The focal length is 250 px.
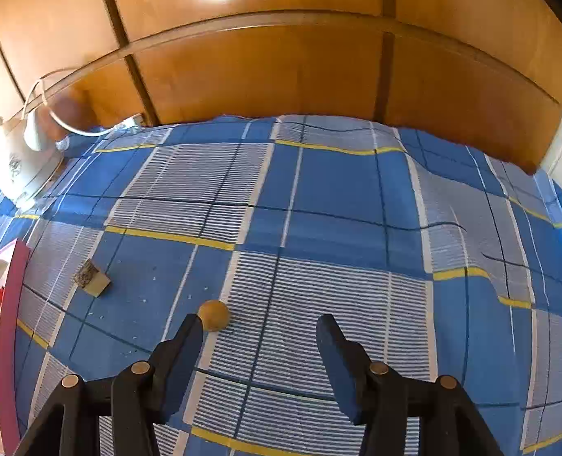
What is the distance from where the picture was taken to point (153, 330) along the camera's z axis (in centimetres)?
17.3

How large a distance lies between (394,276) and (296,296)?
0.277ft

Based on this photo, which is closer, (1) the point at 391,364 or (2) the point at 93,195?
(1) the point at 391,364

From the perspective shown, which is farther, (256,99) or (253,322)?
(256,99)

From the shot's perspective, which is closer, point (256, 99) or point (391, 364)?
point (391, 364)

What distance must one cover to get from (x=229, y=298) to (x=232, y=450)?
11.8cm

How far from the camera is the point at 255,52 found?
11.29 inches

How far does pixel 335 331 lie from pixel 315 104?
0.337 m

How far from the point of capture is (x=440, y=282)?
181mm

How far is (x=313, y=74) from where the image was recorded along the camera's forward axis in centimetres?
30.5

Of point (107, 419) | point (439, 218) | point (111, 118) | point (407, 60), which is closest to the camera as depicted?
point (107, 419)

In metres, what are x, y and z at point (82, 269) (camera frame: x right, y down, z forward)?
(-0.180, 0.034, 0.175)

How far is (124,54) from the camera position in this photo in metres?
0.282

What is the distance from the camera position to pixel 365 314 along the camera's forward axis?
0.176 m

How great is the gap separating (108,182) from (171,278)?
20.3 centimetres

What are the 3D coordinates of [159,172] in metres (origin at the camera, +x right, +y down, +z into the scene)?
(-0.154, -0.074, 0.291)

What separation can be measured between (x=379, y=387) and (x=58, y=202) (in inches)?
17.50

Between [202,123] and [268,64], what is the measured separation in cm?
13.5

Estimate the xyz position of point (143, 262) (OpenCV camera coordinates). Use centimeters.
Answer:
(-13.1, 3.1, 21.2)

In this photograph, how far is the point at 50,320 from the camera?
169 mm

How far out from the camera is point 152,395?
0.056m

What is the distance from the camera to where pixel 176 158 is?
0.305 meters

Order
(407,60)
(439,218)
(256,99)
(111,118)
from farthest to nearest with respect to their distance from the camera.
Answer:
(111,118) > (256,99) > (407,60) > (439,218)
